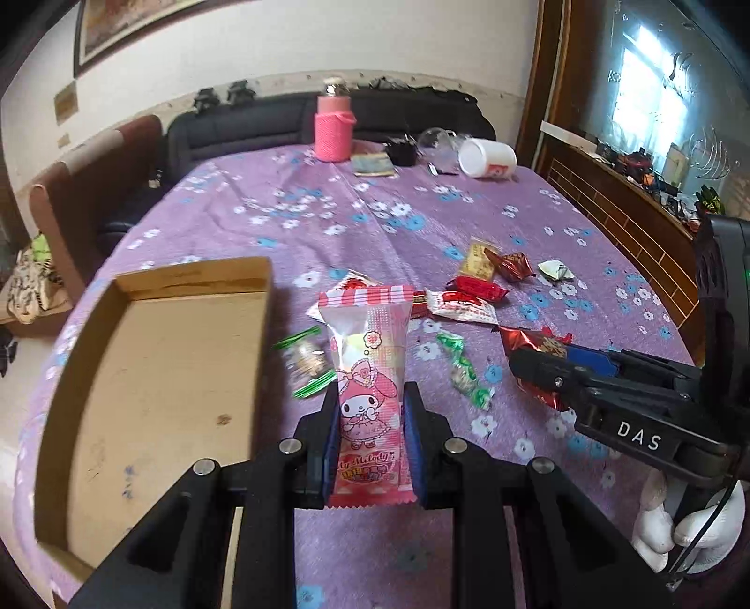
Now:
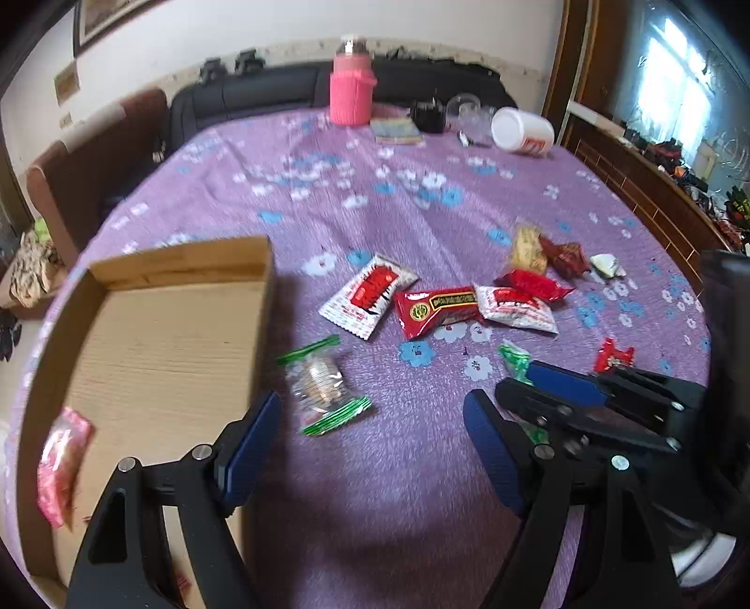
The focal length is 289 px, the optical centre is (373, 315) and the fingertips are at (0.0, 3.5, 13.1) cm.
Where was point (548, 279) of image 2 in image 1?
[490, 283]
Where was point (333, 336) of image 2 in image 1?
[317, 327]
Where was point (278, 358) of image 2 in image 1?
[275, 345]
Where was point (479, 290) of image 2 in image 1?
[430, 294]
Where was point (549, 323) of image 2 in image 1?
[489, 316]
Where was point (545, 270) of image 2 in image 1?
[492, 276]
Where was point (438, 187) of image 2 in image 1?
[404, 215]
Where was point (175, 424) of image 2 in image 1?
[192, 411]
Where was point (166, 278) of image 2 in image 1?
[182, 289]
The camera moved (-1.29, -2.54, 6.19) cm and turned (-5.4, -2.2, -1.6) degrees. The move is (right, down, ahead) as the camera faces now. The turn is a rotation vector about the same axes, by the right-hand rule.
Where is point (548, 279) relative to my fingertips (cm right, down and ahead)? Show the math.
In image 1: (490, 283)
Lens distortion: too large to triangulate
Estimated depth ≈ 20.1 cm
Right of the camera ≈ 14.1 cm
Down from the camera ≈ -2.9 cm
Offset = (right, down, depth) − fingertips = (14.1, -2.9, 20.1) − (0.0, 3.5, 13.1) = (14.1, -6.4, 7.0) cm
Between the fingers? no
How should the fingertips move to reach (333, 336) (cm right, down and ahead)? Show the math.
In image 1: (317, 327)
Lens distortion: small
Without the rotation = (317, 327) rotated by (5.4, 2.2, 1.6) degrees = (328, 298)
Shift in y = 298 − 336 = -38 px
Pixels from centre = 298 − 315 = -17 px
Depth = (focal length × move down − pixels from centre × move ahead) / shift = (289 × (-2.54) − (-17) × 6.19) / (-38) = (-734.06 − (-105.23)) / (-38) = -628.83 / (-38) = 16.5 cm
Right of the camera = (x − centre x) × depth / focal length = (333 − 373) × 16.5 / 289 = -2.3 cm
Down from the camera = (y − centre y) × depth / focal length = (336 − 315) × 16.5 / 289 = 1.2 cm
Offset = (right, down, depth) − fingertips = (-2.3, 1.2, 16.5) − (0.0, 3.5, 13.1) = (-2.3, -2.3, 3.4) cm
Between the fingers? no
